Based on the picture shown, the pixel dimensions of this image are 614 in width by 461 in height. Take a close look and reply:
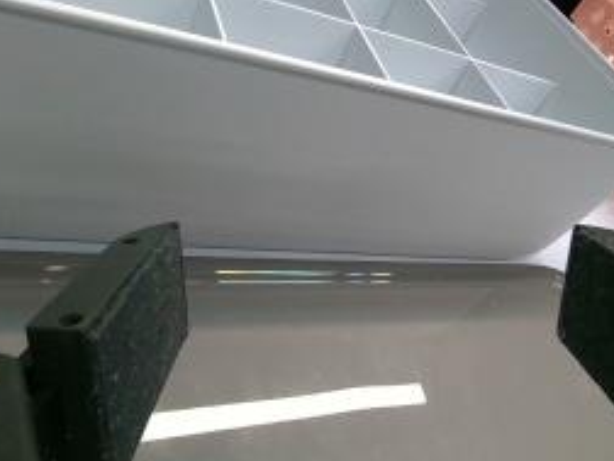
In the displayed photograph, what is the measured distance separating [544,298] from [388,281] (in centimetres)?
8.4

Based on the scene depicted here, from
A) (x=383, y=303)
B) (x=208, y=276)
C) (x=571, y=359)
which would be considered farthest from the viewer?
(x=571, y=359)

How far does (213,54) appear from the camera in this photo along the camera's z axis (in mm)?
119

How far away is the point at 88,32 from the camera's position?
0.356 ft

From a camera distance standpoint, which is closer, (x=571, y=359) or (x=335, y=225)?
(x=335, y=225)

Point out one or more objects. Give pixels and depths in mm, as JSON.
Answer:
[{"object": "steel tray", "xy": [317, 442], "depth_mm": 148}]

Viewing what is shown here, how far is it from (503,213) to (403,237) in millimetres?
41

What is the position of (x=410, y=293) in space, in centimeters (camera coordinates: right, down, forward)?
(4.0, 2.5, 20.3)

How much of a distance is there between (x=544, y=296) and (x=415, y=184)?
0.104 metres

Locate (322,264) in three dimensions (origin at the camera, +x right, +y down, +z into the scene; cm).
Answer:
(0.6, 1.3, 19.4)

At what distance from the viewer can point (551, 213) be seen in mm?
214

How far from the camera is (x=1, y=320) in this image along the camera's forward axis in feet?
0.450

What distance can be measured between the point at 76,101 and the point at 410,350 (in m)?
0.130

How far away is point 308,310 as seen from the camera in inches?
7.00

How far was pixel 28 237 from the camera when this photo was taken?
154 mm

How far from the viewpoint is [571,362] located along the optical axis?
21.4 cm

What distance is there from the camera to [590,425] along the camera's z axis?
7.68 inches

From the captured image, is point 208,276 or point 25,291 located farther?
point 208,276
